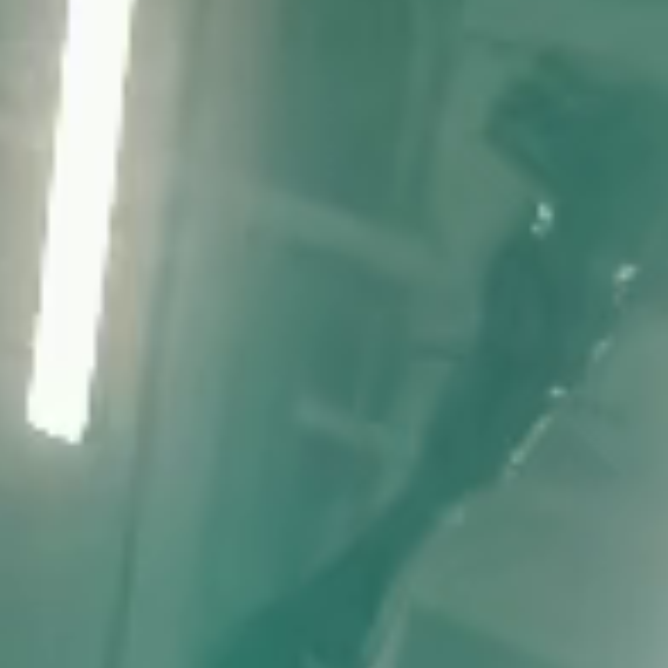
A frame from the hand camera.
| pixel column 214, row 139 depth value | 42.7 cm |
| pixel column 194, row 589 vs pixel column 562, row 105 nearer | pixel column 562, row 105 |
| camera distance pixel column 364, row 37 minus pixel column 657, row 17 | 5.2 cm |
| estimated depth of pixel column 623, row 269 | 34.8 cm |
| depth to pixel column 535, row 569 | 36.5 cm |
| range pixel column 214, row 139 to pixel column 657, row 17 | 13.3 cm |
| straight-line distance pixel column 562, row 105 to pixel column 623, row 269 | 3.9 cm |
